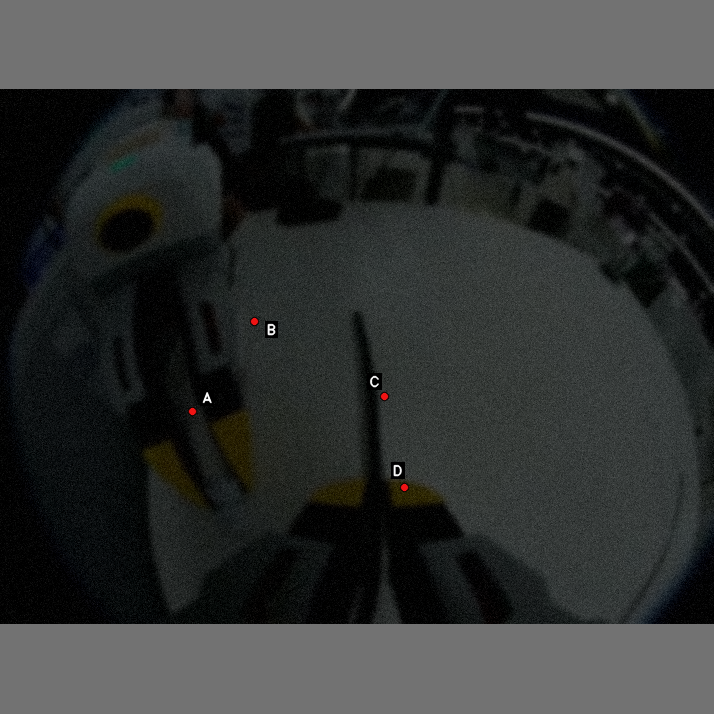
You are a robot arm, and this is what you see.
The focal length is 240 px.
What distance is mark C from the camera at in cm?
15.0 cm

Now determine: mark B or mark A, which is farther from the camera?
mark B

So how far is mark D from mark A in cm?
14.9 cm

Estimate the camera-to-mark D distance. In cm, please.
9.2 cm

